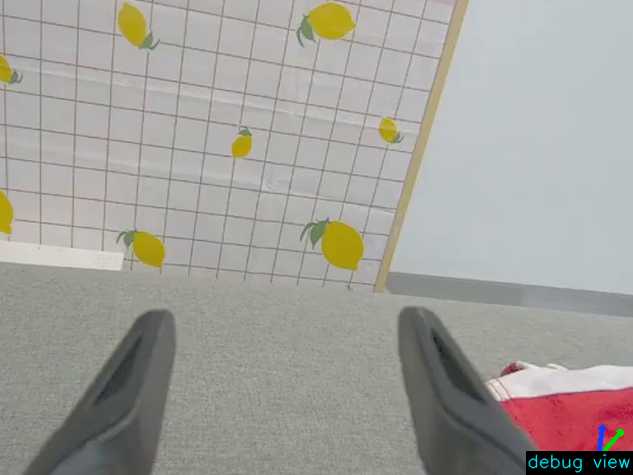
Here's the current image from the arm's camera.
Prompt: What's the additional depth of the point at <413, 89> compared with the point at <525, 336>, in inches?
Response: Around 17.7 inches.

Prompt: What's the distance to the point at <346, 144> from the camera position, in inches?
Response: Around 36.8 inches.

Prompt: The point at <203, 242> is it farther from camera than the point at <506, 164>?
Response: No.

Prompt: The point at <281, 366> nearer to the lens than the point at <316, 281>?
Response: Yes.

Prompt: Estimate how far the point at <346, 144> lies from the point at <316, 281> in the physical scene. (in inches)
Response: Around 9.4 inches.

